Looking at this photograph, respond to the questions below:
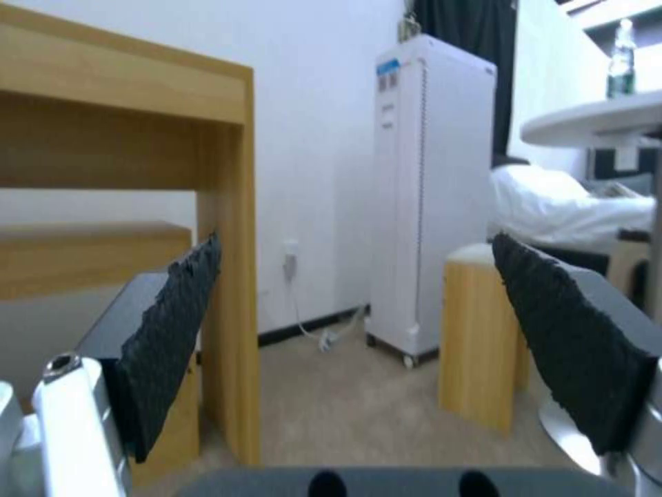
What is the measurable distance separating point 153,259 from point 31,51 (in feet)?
1.226

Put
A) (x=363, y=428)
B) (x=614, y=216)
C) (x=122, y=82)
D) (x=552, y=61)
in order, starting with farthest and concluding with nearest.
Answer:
(x=552, y=61) → (x=614, y=216) → (x=363, y=428) → (x=122, y=82)

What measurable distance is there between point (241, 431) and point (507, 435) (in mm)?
763

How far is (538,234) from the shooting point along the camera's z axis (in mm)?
1793

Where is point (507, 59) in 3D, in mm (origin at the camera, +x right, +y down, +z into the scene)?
(1330, -1053, 2560)

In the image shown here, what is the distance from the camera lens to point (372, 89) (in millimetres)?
1787

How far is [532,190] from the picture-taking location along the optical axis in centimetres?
180.4

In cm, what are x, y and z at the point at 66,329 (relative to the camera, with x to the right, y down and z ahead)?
(-87.2, 21.4, 107.4)

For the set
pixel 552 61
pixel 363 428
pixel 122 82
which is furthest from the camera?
pixel 552 61

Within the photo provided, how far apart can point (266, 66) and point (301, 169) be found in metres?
0.364

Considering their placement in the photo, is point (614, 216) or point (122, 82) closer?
point (122, 82)

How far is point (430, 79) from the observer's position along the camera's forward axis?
1.227 metres

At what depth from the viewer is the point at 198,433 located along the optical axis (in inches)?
38.28

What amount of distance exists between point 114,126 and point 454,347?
3.537ft

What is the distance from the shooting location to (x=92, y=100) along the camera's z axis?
58.7 centimetres

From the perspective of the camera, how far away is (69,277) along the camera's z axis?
2.308 feet

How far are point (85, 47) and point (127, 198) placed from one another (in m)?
0.673

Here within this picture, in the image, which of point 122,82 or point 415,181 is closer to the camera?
point 122,82

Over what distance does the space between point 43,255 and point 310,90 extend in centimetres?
116.0

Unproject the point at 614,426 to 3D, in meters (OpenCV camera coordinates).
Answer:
(0.065, 0.032, 0.078)

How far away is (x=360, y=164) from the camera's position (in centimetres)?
176.7

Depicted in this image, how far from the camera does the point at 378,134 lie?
1.343 m
